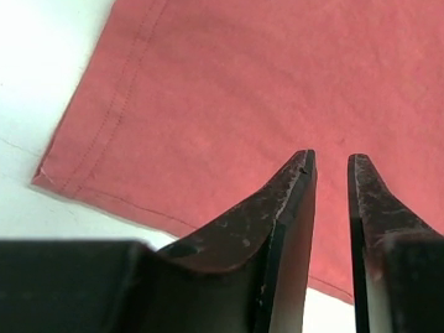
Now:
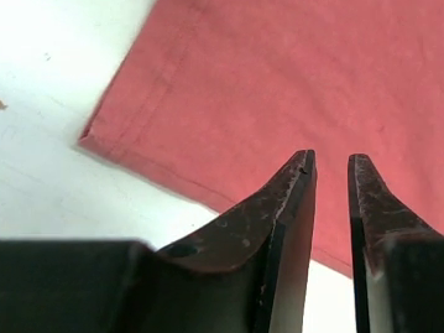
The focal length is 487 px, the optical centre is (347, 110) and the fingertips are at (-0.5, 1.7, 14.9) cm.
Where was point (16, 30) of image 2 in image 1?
out of view
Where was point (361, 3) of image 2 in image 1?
[311, 16]
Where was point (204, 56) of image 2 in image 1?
[154, 85]
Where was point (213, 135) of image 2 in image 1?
[168, 163]
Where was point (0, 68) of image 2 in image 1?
out of view
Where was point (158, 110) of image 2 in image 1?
[111, 142]
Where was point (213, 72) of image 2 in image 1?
[164, 100]
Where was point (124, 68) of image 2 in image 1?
[73, 105]
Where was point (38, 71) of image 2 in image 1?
out of view
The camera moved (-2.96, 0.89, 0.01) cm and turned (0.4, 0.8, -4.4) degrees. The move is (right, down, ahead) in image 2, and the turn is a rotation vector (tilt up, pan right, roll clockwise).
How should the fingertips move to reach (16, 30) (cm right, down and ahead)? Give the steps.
Same point in image 1: out of view, so can't triangulate
Depth by eye ≈ 22.2 cm
Right of the camera ≈ -15.3 cm
Down from the camera ≈ -3.7 cm
From the fingertips = (right, down, depth) − fingertips = (-15.3, -3.7, 22.2) − (-0.5, 1.7, 14.9) = (-14.8, -5.4, 7.3) cm
Would the fingertips close on that exact spot? no
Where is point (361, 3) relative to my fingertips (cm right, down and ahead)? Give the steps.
Same point in image 1: (311, 16)
Lens distortion: small
Without the rotation = (311, 16) rotated by (-0.4, -0.8, 4.4) degrees = (311, 17)
Disparity in x = 311 − 361 = -50 px
Pixels from centre = 311 − 347 = -36 px
Depth = (focal length × move right − pixels from centre × move ahead) ÷ disparity = (487 × (-2.96) − (-36) × 0.01) ÷ (-50) = (-1441.52 − (-0.36)) ÷ (-50) = -1441.16 ÷ (-50) = 28.8 cm
Right of the camera = (x − centre x) × depth ÷ focal length = (361 − 347) × 28.8 ÷ 487 = 0.8 cm
Down from the camera = (y − centre y) × depth ÷ focal length = (3 − 110) × 28.8 ÷ 487 = -6.3 cm
From the fingertips = (right, down, depth) − fingertips = (0.8, -6.3, 28.8) − (-0.5, 1.7, 14.9) = (1.3, -8.0, 13.9) cm
Would the fingertips close on that exact spot? no
